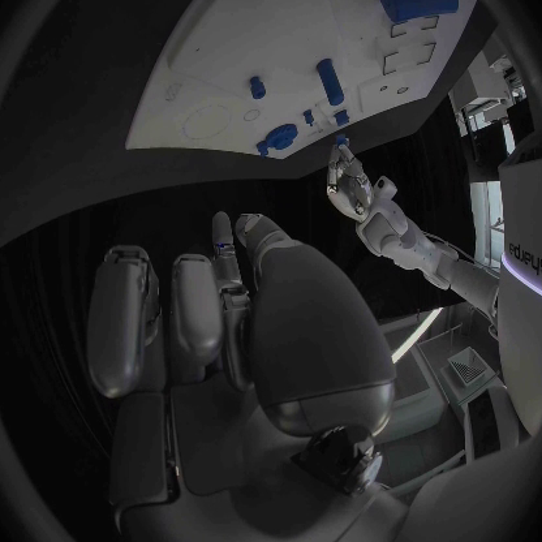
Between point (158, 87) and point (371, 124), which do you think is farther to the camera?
point (371, 124)

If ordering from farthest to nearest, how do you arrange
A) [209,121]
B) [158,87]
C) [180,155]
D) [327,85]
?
[180,155] > [209,121] > [327,85] > [158,87]

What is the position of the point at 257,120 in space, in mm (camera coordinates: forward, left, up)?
(215, 18, 174)

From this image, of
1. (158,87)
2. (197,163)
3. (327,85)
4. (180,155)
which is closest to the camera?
(158,87)

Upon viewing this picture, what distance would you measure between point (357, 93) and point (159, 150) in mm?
305

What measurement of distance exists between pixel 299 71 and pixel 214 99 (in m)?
0.090

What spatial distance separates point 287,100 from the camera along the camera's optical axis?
19.1 cm

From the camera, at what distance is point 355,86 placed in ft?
0.602

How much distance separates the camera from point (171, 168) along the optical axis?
253 mm

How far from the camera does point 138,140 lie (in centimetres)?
13.8

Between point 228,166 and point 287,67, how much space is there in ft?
0.897

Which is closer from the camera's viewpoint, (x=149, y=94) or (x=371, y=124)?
(x=149, y=94)

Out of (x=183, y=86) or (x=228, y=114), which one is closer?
(x=183, y=86)

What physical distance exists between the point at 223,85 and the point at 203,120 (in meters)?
0.067

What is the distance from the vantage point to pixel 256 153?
33.4 centimetres

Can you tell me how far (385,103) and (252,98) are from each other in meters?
0.282

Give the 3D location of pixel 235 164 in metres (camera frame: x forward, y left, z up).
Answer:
(0.367, 0.081, 0.196)

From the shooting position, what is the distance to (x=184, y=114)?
0.141 meters

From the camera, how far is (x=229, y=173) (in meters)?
0.415

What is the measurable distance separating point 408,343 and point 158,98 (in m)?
1.899

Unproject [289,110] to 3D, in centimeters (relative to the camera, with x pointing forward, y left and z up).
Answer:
(21.7, -3.1, 19.1)

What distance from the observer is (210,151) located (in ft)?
0.851

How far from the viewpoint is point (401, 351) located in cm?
126.0
